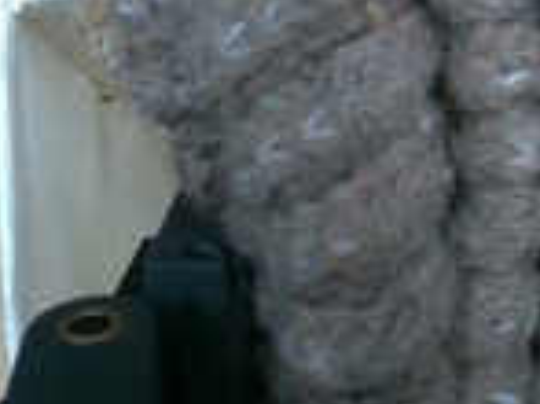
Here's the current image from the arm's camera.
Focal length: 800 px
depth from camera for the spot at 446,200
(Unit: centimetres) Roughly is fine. 8 centimetres
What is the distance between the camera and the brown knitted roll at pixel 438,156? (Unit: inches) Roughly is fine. 3 inches
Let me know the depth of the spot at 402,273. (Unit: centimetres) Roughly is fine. 7 centimetres
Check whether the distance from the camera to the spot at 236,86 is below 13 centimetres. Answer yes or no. yes
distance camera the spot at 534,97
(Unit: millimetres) 75 millimetres
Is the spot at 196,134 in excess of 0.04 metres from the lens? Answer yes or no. yes
